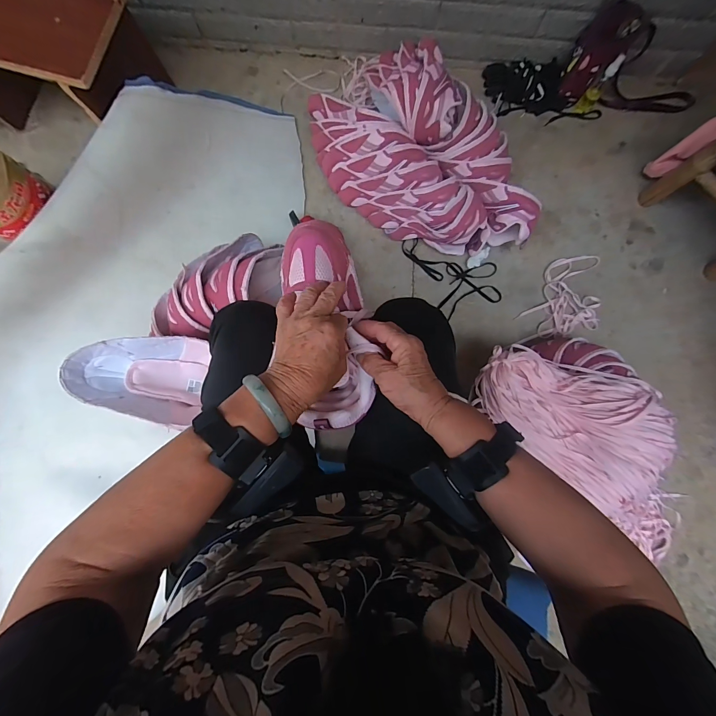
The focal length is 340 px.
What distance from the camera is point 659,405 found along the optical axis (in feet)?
2.069

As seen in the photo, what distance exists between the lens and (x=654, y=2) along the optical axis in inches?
27.51

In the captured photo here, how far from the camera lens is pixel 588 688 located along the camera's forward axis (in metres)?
0.189

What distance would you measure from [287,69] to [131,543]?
44.39 inches

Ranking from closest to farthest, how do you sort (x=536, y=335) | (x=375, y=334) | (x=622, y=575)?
1. (x=622, y=575)
2. (x=375, y=334)
3. (x=536, y=335)

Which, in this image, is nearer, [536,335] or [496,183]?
[496,183]

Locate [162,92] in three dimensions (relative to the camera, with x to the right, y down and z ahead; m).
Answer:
(-0.416, -0.564, 0.713)

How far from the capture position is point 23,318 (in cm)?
74.9

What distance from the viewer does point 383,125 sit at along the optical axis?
2.412ft

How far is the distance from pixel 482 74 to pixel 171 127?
0.797m

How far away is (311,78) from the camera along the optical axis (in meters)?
0.908

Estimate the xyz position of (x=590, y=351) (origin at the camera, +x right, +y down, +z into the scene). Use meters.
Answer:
(0.500, -0.013, 0.720)

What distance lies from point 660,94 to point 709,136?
0.321 meters

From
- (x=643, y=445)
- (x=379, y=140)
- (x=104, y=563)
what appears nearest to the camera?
(x=104, y=563)

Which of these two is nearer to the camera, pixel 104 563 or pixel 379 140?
pixel 104 563

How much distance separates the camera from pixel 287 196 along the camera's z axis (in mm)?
881

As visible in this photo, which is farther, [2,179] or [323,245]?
[2,179]

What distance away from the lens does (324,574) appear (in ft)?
0.809

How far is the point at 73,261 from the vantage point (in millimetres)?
745

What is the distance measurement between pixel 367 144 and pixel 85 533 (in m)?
0.824

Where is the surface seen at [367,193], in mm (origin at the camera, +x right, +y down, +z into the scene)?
(22, -391, 797)

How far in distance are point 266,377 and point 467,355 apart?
66.9cm

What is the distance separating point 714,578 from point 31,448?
1.669 metres
